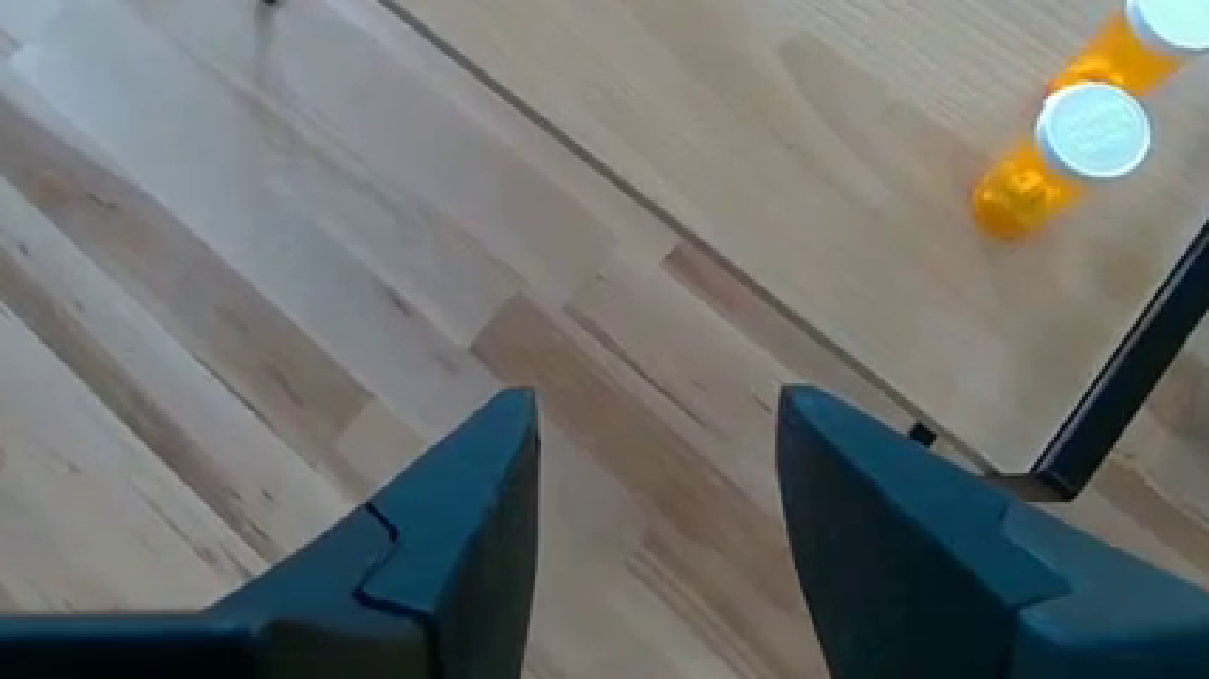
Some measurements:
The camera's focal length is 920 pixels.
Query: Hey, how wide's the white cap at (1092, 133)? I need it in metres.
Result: 0.028 metres, roughly.
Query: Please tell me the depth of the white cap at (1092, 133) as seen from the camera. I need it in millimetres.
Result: About 233 millimetres from the camera.
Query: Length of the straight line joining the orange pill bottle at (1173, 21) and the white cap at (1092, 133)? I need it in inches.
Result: Estimated: 1.7 inches.
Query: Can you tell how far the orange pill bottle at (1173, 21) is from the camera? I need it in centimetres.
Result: It's 24.2 centimetres away.
